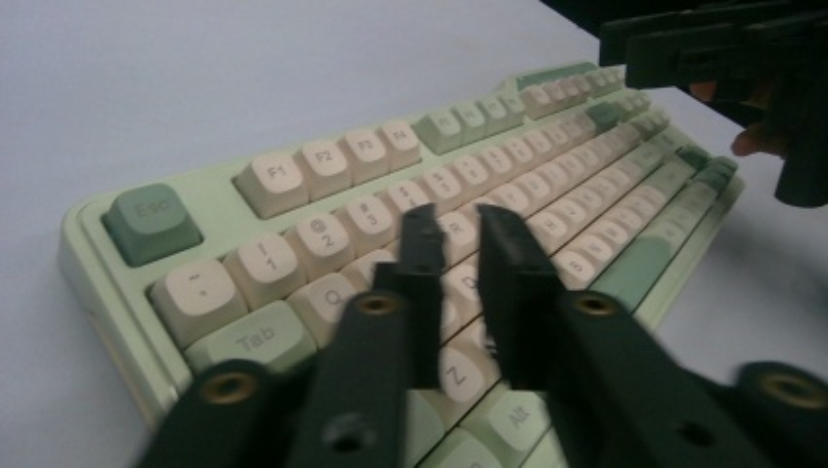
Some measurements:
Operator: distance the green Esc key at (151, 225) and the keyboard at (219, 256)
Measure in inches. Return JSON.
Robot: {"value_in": 0.7}
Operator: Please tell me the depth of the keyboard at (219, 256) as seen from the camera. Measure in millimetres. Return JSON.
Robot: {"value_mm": 120}
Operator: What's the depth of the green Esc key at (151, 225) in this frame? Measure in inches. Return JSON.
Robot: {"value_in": 4.3}
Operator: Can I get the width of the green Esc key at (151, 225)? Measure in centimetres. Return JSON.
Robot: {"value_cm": 1.9}
